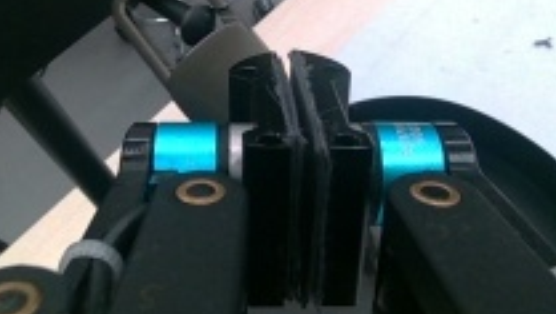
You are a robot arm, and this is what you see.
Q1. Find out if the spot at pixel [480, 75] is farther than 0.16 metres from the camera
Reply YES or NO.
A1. YES

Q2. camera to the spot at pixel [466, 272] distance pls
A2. 0.063 metres

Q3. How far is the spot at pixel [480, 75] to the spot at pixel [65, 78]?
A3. 1.214 metres

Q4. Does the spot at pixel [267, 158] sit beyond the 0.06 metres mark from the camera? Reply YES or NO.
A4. YES

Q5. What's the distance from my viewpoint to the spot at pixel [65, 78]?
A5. 1.349 metres

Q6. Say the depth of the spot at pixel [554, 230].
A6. 0.256 metres

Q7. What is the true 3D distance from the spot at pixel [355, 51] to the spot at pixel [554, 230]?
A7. 0.145 metres

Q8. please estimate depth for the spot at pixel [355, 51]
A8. 0.342 metres

